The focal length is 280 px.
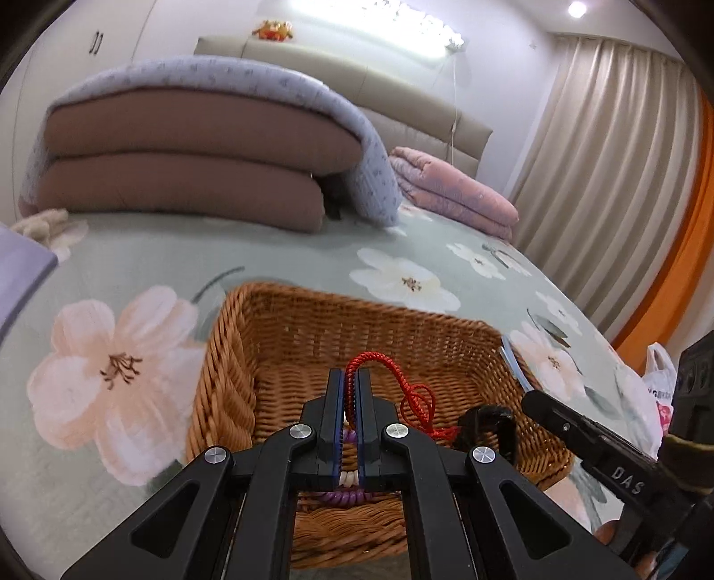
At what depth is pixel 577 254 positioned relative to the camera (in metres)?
1.271

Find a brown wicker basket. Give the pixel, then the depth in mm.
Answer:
(232, 357), 157 mm

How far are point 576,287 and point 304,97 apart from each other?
175.3 cm

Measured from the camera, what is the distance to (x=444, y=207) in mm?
1088

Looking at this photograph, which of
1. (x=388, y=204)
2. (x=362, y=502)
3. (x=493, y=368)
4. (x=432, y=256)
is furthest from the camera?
(x=432, y=256)

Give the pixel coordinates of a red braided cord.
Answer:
(393,369)

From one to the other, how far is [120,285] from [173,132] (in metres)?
0.262

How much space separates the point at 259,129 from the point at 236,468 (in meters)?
0.457

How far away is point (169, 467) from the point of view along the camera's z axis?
0.128 metres

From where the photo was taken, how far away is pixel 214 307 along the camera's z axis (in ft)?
0.855

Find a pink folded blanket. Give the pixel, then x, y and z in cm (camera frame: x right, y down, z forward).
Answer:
(451, 192), at (42.4, -48.0, 105.0)

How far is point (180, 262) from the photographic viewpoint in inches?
11.67

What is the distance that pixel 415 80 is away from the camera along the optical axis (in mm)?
1301

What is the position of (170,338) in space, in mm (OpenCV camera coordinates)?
(-164, 30, 209)

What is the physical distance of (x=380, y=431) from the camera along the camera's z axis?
83 millimetres

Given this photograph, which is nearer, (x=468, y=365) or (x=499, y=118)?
(x=468, y=365)

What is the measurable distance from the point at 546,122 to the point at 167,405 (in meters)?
2.562

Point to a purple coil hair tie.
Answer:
(344, 495)

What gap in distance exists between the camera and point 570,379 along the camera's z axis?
382mm

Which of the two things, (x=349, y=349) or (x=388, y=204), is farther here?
(x=388, y=204)

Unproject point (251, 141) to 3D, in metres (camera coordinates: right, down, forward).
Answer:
(-0.162, -0.264, 0.367)
